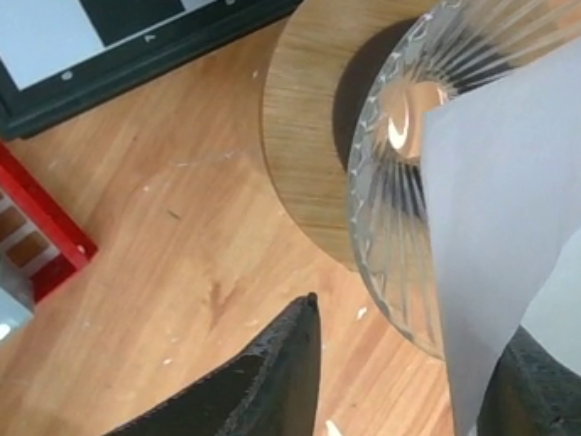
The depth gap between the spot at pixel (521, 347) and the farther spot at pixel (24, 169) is 23 cm.
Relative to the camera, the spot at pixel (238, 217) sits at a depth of 36 cm.
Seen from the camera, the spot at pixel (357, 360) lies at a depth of 37 cm.
